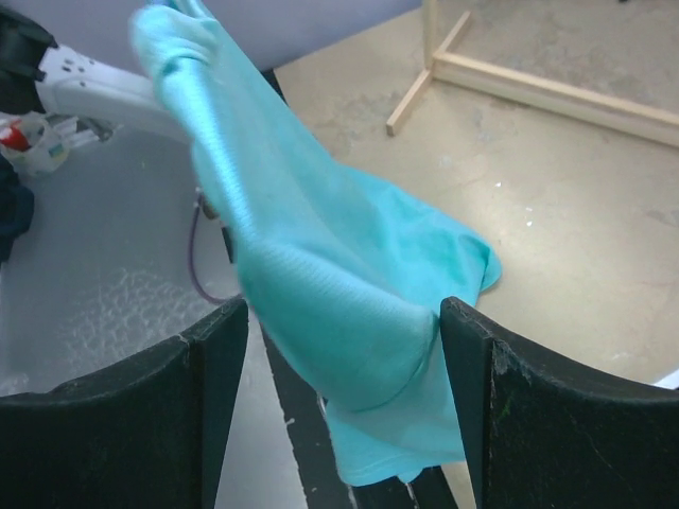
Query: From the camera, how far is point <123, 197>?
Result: 0.696 m or so.
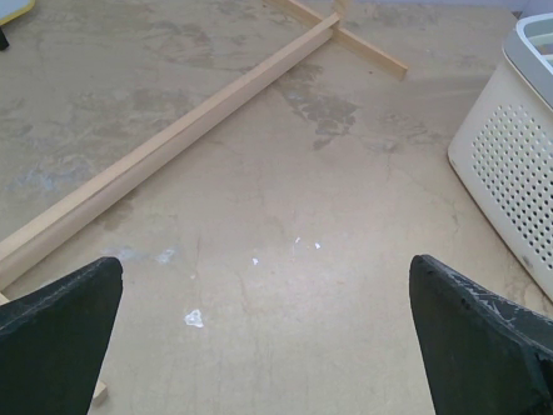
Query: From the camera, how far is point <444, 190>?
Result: 0.608 m or so.
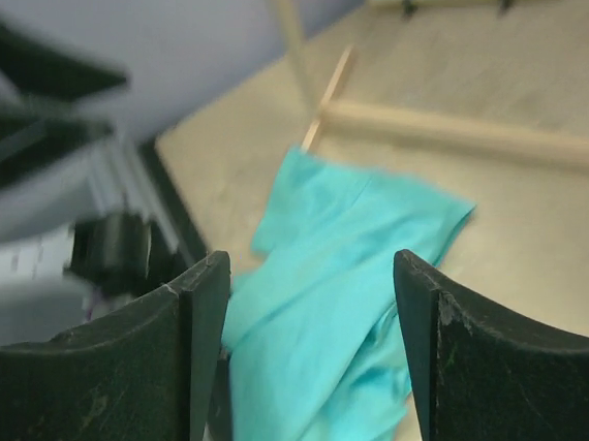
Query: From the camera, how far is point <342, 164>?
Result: 0.543 m or so.
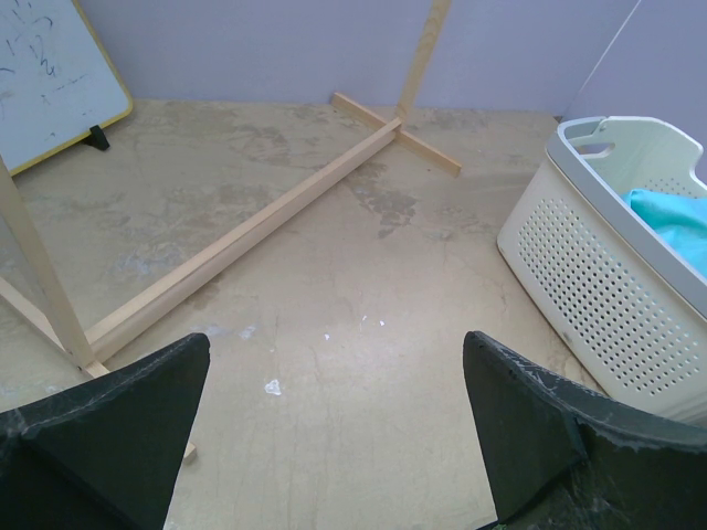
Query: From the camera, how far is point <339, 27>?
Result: 0.700 m or so.
